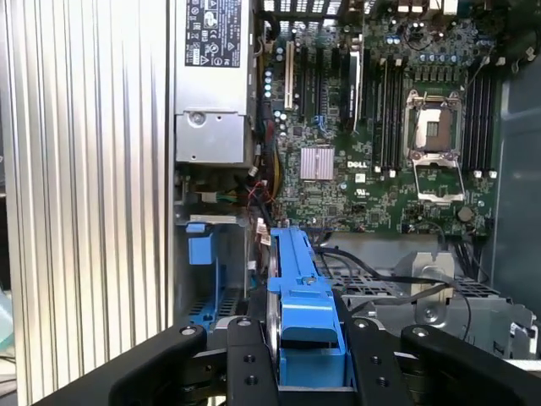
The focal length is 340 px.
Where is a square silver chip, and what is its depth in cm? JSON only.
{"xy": [316, 160], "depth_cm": 44.8}
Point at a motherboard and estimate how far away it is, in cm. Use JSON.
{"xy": [384, 101], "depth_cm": 44.2}
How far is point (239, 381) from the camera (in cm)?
8.1
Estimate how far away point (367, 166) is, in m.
0.455
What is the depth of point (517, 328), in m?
0.347
